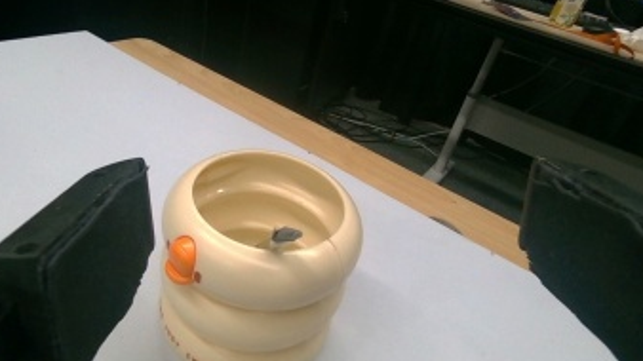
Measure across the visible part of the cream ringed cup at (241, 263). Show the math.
True span ~ 8.8 cm
Endpoints: (164, 263), (354, 263)
Span in the image = 354 - 164 = 190 px
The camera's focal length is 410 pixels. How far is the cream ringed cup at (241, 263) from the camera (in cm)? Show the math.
Distance = focal length * true span / span in the image = 410 * 8.8 / 190 = 19.0 cm
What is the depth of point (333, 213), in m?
0.237
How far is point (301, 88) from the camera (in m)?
1.712
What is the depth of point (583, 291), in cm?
7.6
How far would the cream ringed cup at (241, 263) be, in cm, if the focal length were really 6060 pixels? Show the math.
Distance = focal length * true span / span in the image = 6060 * 8.8 / 190 = 280.7 cm
